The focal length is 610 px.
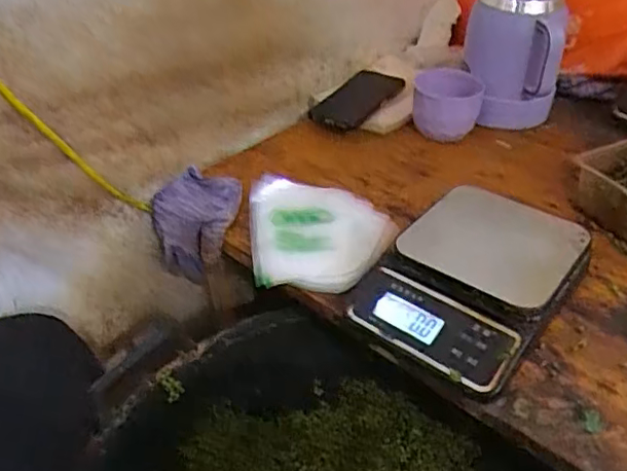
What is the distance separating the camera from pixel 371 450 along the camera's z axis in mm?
672

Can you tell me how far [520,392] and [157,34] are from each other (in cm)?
45.8

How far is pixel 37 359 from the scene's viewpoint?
1.945ft

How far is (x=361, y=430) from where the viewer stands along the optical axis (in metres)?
0.72

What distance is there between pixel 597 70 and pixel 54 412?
893 millimetres

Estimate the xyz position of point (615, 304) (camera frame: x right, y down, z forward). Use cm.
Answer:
(28.6, 6.6, 57.4)

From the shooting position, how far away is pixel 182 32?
2.049 feet

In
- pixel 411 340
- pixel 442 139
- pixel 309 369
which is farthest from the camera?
pixel 442 139

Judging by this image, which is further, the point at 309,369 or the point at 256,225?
the point at 309,369

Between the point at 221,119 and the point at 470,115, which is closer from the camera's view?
the point at 221,119

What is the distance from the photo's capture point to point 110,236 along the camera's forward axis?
0.70 m

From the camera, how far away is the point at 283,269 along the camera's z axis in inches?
23.39

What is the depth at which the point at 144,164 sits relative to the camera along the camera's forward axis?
680 mm

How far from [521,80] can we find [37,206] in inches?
25.46

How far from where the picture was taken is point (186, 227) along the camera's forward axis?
671mm

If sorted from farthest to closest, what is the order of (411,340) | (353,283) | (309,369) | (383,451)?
(309,369) > (383,451) > (353,283) > (411,340)

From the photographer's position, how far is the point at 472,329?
1.667 feet

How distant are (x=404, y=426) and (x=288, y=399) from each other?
142mm

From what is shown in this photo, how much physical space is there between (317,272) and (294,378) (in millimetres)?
207

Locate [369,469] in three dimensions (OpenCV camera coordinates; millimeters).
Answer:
(60, 249, 646)

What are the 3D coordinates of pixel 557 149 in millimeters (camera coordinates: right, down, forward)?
(307, -108, 762)

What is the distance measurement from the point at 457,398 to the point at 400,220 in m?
0.24

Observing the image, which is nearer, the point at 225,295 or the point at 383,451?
the point at 383,451
